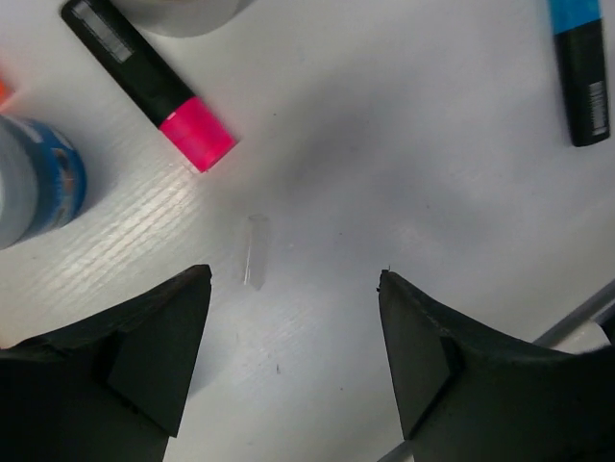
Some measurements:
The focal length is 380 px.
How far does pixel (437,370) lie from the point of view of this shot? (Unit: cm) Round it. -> 8 cm.
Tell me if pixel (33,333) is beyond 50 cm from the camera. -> No.
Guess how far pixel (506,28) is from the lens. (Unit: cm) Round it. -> 23 cm.
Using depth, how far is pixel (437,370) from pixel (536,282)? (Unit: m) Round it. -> 0.23 m.
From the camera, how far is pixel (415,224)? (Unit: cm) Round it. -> 25 cm.
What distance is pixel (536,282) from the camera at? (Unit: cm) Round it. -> 27 cm.
